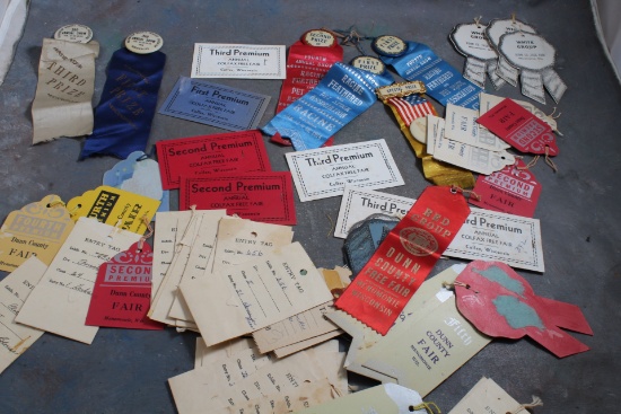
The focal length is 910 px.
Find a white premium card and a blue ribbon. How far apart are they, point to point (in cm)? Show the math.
White premium card: at (343, 169), depth ≈ 84.1 cm
Blue ribbon: at (328, 106), depth ≈ 88.8 cm
Offset in the image plane ≈ 6.5 cm
Depth offset = 88.8 − 84.1 = 4.7 cm
Total distance = √(offset in the image plane² + depth offset²) = √(6.5² + 4.7²) = 8.0 cm
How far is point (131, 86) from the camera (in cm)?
89.7
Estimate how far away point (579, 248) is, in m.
0.809
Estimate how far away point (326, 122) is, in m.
0.876
